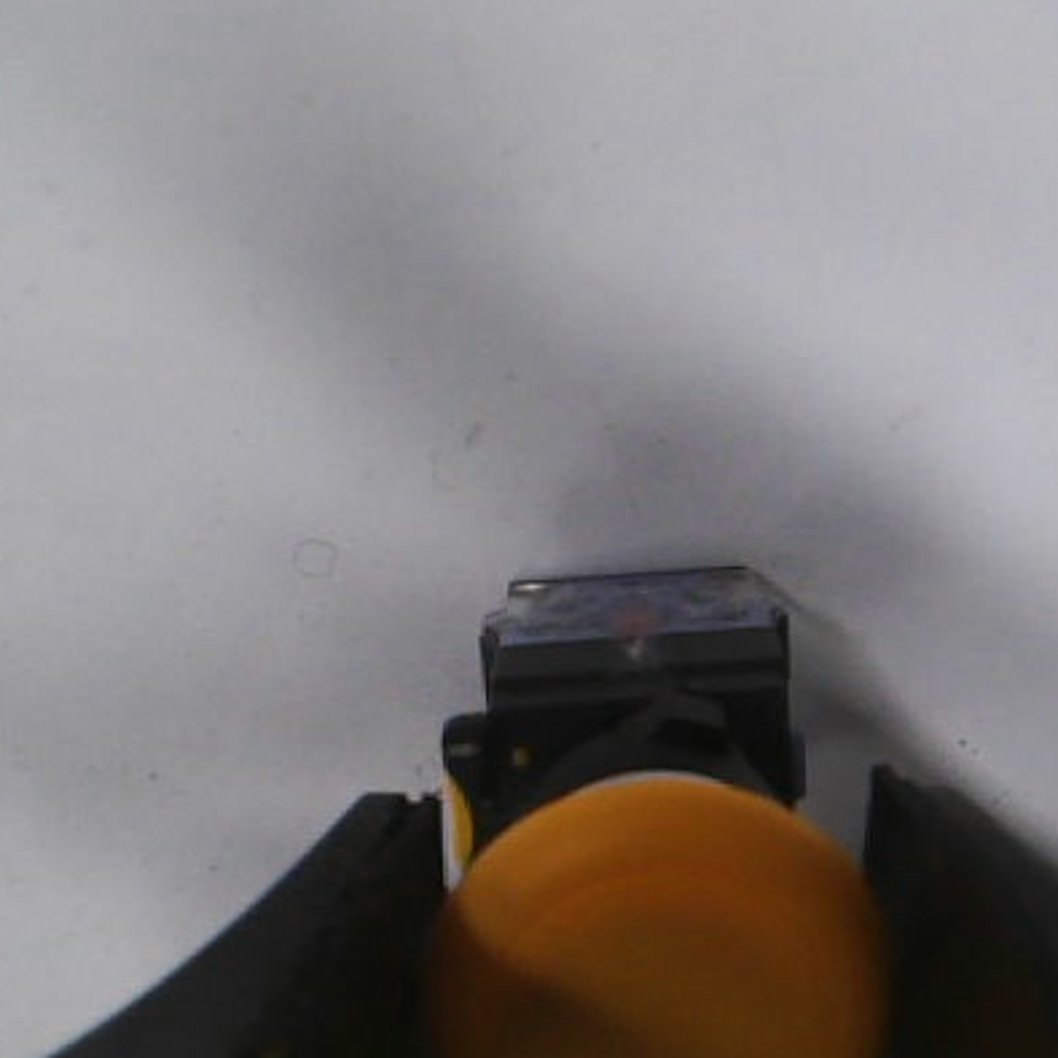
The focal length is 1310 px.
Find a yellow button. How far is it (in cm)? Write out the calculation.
Position in the image: (656, 978)
Edges: (428, 990), (884, 990)
Span in the image = 884 - 428 = 456 px
True span: about 3.7 cm
Depth = focal length * true span / span in the image = 1310 * 3.7 / 456 = 10.6 cm
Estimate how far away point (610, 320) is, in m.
0.168
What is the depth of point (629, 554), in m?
0.177
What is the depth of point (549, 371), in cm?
16.9
